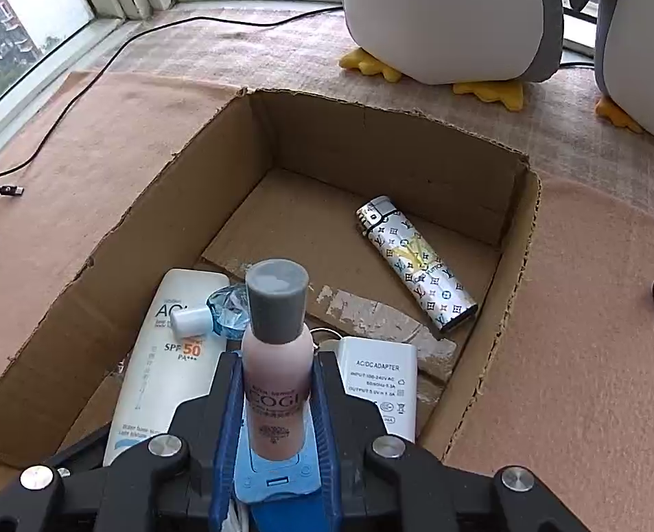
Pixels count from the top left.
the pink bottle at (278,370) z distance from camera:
106 millimetres.
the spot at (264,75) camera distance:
340 millimetres.
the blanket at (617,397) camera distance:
169 millimetres.
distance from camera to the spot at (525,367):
187 millimetres.
